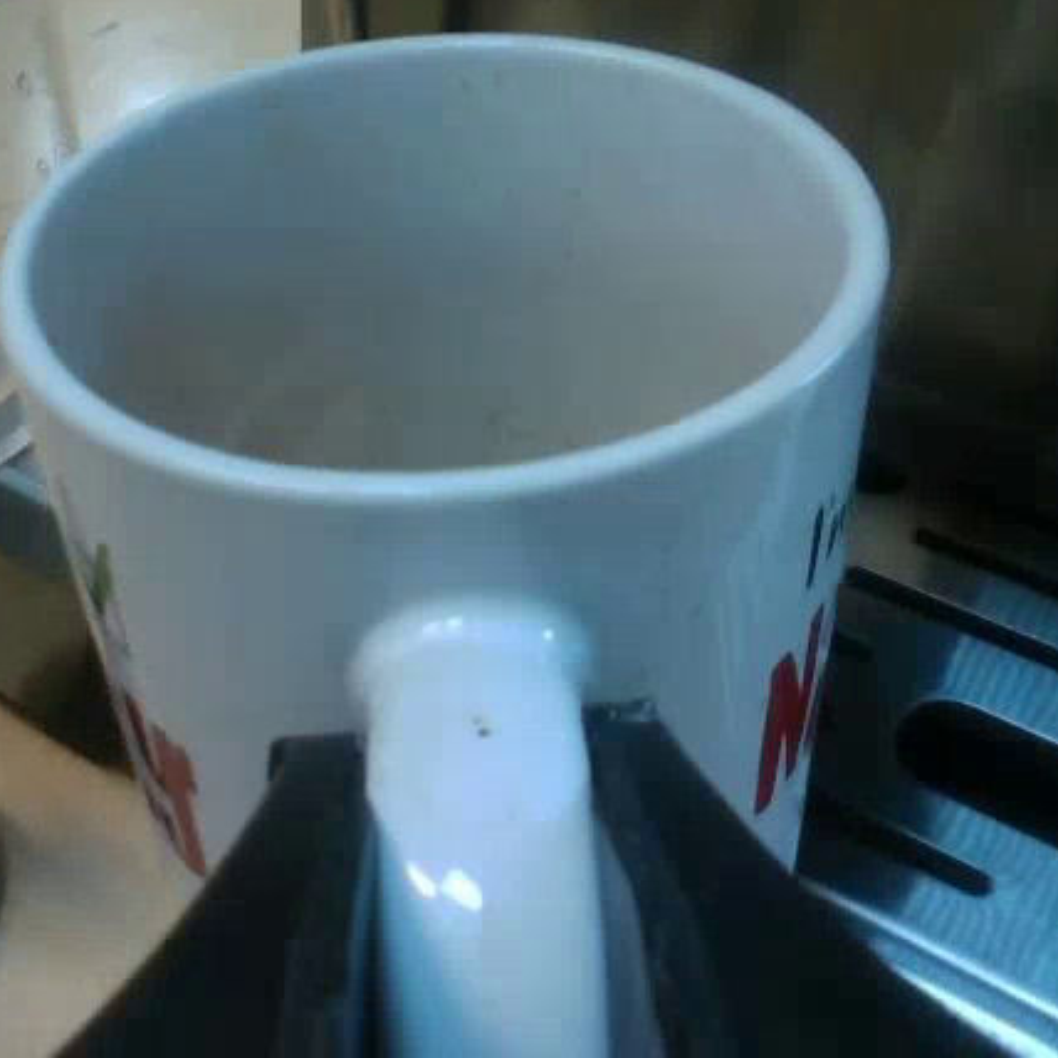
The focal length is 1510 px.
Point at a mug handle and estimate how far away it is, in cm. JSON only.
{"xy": [468, 685], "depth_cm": 11.1}
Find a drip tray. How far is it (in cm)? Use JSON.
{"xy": [1022, 804], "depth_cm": 23.2}
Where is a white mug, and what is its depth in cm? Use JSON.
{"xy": [438, 359], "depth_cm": 19.0}
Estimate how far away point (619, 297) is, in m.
0.179
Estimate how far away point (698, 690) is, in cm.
14.0
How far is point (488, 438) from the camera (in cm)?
19.6
